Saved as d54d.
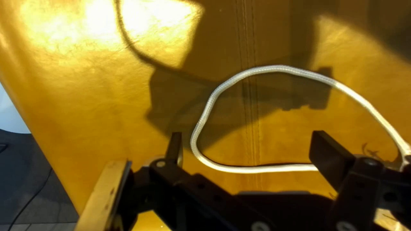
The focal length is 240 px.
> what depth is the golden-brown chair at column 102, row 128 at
23.0 cm
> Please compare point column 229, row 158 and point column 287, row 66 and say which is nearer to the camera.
point column 287, row 66
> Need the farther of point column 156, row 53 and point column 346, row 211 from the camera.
point column 156, row 53
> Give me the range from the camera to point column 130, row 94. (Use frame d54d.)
21.5 cm
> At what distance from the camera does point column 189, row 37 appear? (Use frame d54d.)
19.2 cm
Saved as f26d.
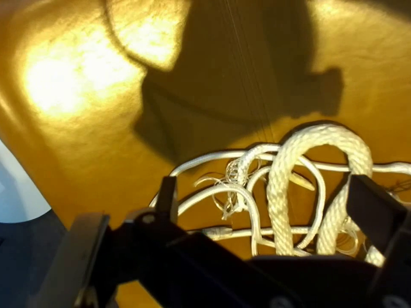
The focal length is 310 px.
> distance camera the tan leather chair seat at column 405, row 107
25.4 cm
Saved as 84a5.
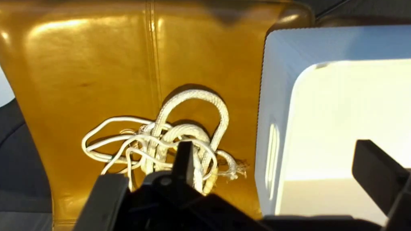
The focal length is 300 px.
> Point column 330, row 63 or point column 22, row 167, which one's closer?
point column 330, row 63
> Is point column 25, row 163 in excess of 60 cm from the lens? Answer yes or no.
yes
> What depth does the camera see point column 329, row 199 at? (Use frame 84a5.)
48.5 cm
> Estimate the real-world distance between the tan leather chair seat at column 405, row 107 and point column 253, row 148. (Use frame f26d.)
12.6 cm
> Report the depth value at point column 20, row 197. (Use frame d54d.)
129.4 cm
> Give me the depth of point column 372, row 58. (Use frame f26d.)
24.0 cm
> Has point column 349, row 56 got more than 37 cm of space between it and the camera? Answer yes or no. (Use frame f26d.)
no
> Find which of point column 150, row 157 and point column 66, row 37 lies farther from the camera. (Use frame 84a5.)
point column 150, row 157
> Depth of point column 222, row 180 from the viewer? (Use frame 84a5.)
53.9 cm
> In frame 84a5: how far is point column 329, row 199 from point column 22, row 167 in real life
146.0 cm
